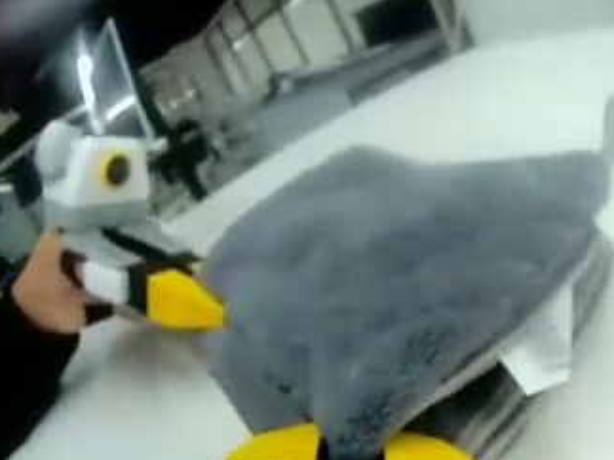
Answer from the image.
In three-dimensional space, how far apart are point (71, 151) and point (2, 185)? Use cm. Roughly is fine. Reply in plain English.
They're about 486 centimetres apart.
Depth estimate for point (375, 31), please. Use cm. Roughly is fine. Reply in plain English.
That's 363 centimetres.
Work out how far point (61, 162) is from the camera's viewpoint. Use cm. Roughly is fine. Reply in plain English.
Its depth is about 25 centimetres.
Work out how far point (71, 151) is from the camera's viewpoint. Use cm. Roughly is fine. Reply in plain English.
Close to 25 centimetres.
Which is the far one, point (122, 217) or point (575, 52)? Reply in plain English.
Point (575, 52) is more distant.
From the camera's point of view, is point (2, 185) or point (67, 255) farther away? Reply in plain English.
Looks like point (2, 185).
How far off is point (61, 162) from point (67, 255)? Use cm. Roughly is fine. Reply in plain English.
7 centimetres or so.
